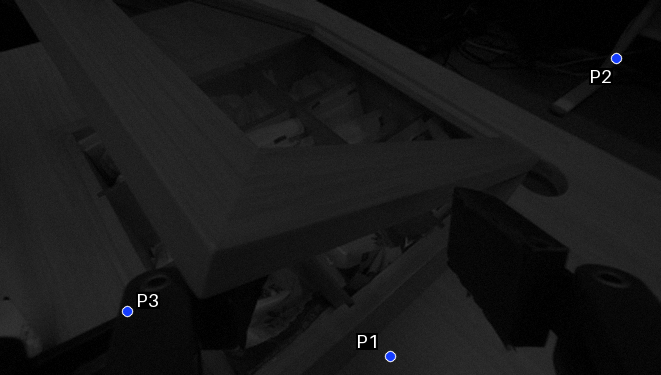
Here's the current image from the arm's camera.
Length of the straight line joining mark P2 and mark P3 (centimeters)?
~198.7 centimetres

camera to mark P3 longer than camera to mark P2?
no

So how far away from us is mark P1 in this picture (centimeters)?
~21.4 centimetres

